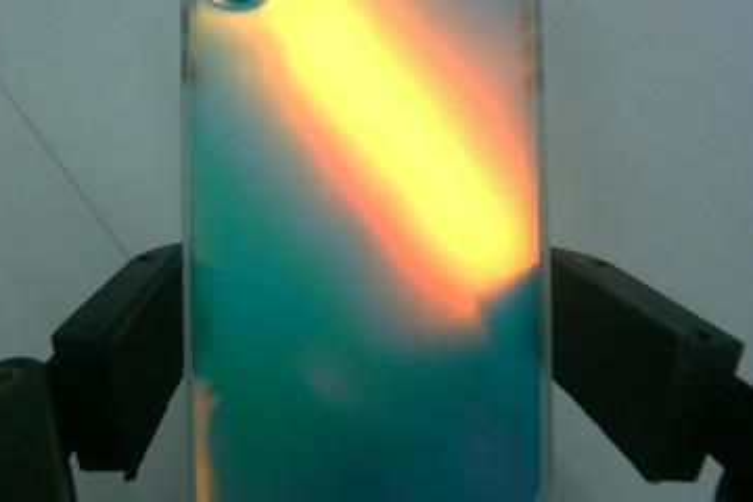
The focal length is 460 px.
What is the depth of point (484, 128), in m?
0.083
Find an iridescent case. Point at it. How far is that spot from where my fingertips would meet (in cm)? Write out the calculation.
Where the fingertips would meet: pixel (357, 277), depth: about 11.2 cm
Iridescent case: pixel (367, 312), depth: about 7.9 cm
Ahead = object depth - fingertip depth = 7.9 - 11.2 = -3.3 cm
Right of the fingertips: about -0.1 cm
Down from the fingertips: about 0.4 cm
Distance = sqrt(ahead^2 + right^2 + down^2) = sqrt((-3.3)^2 + (-0.1)^2 + 0.4^2) = 3.3 cm
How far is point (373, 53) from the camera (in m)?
0.082
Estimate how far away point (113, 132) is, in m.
0.156
